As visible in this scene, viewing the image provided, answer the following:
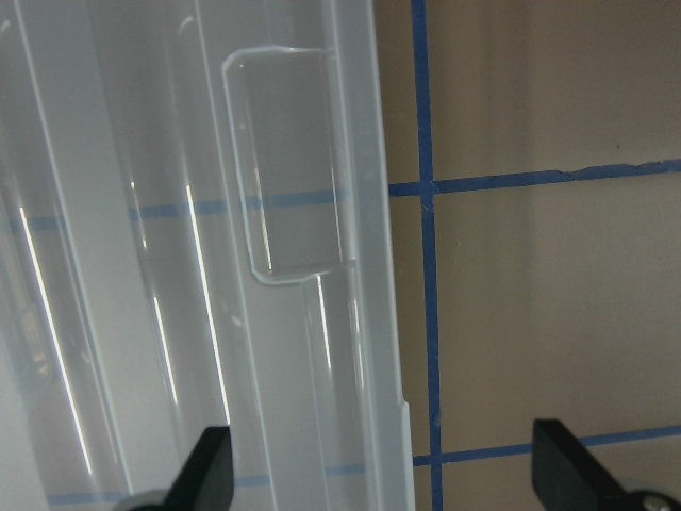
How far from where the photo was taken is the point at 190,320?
392 mm

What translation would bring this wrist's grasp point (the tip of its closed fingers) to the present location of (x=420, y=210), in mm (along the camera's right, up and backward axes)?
(48, 92, -219)

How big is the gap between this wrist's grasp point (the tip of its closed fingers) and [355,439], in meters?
0.284

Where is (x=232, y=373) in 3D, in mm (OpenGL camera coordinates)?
(-90, -96, -405)

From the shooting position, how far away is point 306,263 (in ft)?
1.263

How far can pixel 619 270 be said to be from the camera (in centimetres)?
40.0

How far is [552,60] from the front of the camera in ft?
1.171

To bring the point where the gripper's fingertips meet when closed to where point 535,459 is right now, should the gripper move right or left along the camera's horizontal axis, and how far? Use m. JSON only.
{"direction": "right", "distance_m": 0.044}

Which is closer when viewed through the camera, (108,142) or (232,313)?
(108,142)

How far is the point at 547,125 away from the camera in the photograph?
0.368 meters

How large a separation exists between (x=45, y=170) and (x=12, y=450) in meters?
0.235

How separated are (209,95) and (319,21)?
9.3 centimetres

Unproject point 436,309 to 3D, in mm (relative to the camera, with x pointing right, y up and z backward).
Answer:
(76, -43, -400)

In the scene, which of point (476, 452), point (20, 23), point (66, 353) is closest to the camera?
point (20, 23)

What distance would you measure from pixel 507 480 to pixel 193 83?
16.59 inches

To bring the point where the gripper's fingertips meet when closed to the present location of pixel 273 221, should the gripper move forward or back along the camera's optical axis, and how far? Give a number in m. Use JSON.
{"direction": "forward", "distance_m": 0.215}

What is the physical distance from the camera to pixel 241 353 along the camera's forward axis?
0.401m

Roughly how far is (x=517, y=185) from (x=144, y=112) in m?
0.280

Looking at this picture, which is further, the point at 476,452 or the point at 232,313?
the point at 476,452

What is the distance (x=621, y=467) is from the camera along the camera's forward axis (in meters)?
0.447

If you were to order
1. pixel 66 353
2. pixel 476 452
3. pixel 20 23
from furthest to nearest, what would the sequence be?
pixel 476 452 → pixel 66 353 → pixel 20 23

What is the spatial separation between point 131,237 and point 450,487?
1.131ft

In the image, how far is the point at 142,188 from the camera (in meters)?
0.364

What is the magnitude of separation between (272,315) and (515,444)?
0.795ft

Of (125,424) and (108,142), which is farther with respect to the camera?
(125,424)

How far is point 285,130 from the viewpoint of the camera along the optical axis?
0.360m

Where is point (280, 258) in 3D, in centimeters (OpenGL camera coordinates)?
(-4.8, -0.2, -38.3)
